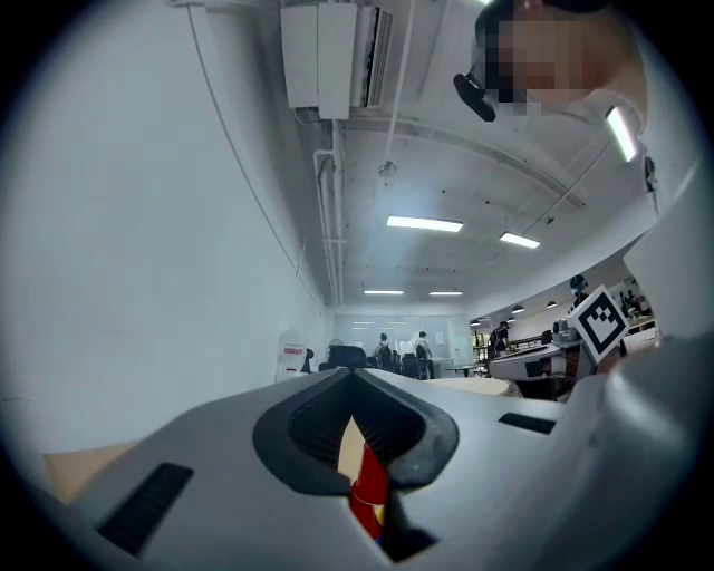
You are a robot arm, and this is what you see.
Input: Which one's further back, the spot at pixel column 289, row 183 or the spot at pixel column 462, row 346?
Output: The spot at pixel column 462, row 346
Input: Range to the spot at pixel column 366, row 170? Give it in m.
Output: 2.31 m
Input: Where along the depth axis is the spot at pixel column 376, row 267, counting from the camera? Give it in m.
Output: 5.25 m
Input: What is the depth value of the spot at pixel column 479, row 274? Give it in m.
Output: 5.19 m
